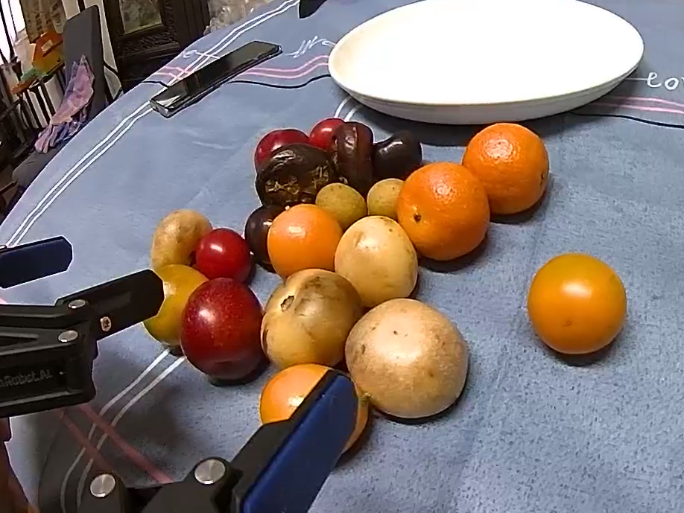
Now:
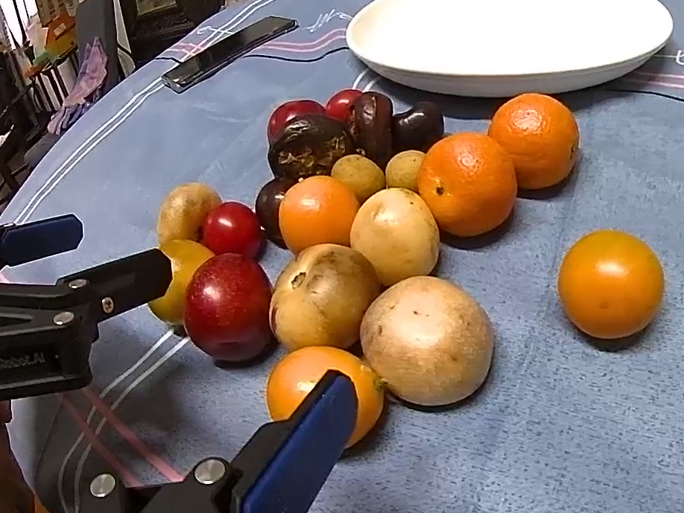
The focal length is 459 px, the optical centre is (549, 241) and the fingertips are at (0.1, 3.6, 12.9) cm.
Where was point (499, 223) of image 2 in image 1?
[473, 248]
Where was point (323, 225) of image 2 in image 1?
[309, 251]
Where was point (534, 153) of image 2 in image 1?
[505, 181]
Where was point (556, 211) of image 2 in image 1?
[528, 235]
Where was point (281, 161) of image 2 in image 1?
[268, 189]
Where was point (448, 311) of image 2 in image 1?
[425, 331]
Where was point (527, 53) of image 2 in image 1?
[501, 80]
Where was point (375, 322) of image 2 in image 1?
[358, 342]
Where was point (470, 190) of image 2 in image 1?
[445, 217]
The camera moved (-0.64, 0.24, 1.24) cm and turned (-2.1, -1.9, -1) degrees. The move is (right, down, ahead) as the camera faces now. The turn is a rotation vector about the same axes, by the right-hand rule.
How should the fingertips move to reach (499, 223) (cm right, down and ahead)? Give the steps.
In image 1: (473, 248)
Lens distortion: too large to triangulate
Depth by eye ≈ 19.4 cm
Right of the camera = (x - centre x) · depth / focal length = (499 - 549) · 19.4 / 459 = -2.1 cm
Down from the camera = (y - centre y) · depth / focal length = (223 - 241) · 19.4 / 459 = -0.8 cm
Offset = (right, down, depth) - fingertips = (-2.1, -0.8, 19.4) - (0.1, 3.6, 12.9) = (-2.2, -4.4, 6.5) cm
Would closing now pinch that exact spot? no
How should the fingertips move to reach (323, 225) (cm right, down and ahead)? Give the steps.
In image 1: (309, 251)
Lens distortion: too large to triangulate
Depth by eye ≈ 16.9 cm
Right of the camera ≈ -9.1 cm
Down from the camera ≈ -0.6 cm
Offset = (right, down, depth) - fingertips = (-9.1, -0.6, 16.9) - (0.1, 3.6, 12.9) = (-9.2, -4.2, 4.0) cm
Would closing now pinch that exact spot? no
